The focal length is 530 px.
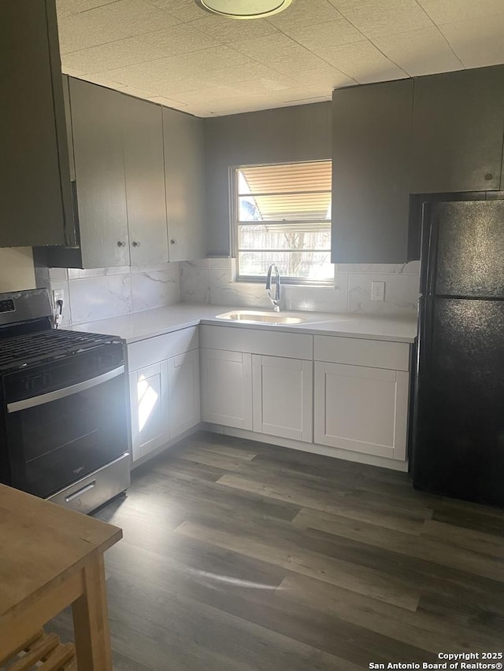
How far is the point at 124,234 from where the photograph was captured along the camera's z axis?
10.9 feet

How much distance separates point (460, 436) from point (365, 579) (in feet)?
3.22

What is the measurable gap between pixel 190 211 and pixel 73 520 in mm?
3040

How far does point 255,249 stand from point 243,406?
1270 millimetres

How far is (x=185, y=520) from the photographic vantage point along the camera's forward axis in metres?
2.74

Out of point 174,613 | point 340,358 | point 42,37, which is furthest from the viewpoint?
point 340,358

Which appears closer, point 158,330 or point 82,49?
point 82,49

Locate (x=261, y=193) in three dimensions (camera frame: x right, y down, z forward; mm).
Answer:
(75, -1088, 4016)

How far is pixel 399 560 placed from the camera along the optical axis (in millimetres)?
2389

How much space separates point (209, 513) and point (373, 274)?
6.40 ft

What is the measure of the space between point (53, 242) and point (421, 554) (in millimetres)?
2089

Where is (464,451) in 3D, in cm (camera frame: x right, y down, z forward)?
(114, 62, 282)

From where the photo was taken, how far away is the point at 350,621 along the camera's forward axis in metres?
2.03

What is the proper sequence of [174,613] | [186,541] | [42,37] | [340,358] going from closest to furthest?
[42,37] → [174,613] → [186,541] → [340,358]

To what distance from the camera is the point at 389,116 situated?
310cm

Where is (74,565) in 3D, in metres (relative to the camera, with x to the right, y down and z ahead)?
(-0.37, 0.48, 1.09)

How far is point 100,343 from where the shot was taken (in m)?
2.74

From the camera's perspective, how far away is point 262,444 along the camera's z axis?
12.1 ft

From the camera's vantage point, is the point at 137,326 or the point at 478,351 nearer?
the point at 478,351

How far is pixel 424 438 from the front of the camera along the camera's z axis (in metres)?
2.91

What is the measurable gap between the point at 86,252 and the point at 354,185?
1.68 metres

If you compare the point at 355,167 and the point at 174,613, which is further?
the point at 355,167

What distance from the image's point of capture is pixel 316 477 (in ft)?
10.5
